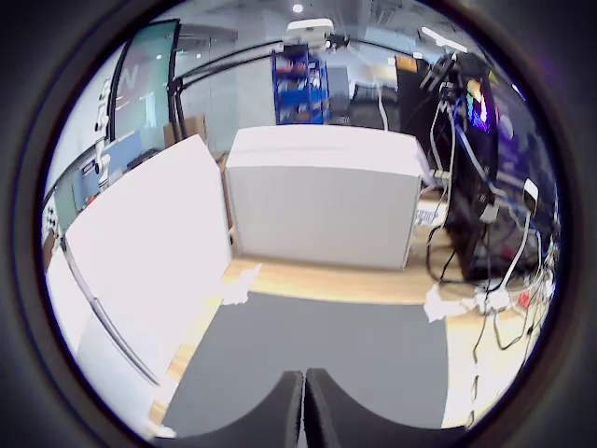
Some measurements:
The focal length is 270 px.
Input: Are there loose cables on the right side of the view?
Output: Yes, several black and white cables hang and lie on the right.
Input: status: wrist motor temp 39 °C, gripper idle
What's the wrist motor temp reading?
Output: 39 °C
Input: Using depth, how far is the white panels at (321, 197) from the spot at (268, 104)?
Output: 401.9 cm
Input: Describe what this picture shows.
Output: A fisheye view of a wooden table with a dark grey mat on it, white panels around the back and left, cables on the right, and dark gripper tips at the bottom edge.
